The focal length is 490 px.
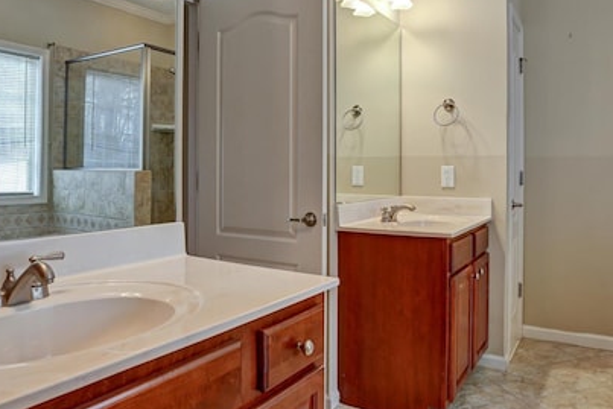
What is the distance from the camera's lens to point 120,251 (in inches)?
53.5

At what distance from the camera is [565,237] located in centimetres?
321

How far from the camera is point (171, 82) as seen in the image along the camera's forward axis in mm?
1565

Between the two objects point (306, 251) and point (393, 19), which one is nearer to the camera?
point (306, 251)

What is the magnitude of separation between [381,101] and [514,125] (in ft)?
2.90

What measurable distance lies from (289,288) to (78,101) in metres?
0.76

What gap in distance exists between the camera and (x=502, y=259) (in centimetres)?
280

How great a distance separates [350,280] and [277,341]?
131cm

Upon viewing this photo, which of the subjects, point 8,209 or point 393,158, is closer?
point 8,209

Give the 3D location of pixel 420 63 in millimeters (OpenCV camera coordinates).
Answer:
(704, -878, 2946)

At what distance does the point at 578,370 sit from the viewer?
284 cm

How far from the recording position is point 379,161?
2769 mm

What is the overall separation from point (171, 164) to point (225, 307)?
72 cm

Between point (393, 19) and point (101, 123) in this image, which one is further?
point (393, 19)

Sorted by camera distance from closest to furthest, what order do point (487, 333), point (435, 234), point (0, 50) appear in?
point (0, 50) → point (435, 234) → point (487, 333)

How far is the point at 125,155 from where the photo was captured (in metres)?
1.44

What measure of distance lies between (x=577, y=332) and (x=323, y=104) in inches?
92.0

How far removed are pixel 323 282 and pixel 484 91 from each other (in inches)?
78.2

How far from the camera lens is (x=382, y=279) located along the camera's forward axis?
228 cm

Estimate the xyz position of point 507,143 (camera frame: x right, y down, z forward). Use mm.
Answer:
(1120, -346, 2715)

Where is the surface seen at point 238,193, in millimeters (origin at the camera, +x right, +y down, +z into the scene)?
(-339, -58, 2393)

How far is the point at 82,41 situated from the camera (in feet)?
4.28

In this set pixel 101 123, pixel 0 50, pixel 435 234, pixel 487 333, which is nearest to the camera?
pixel 0 50
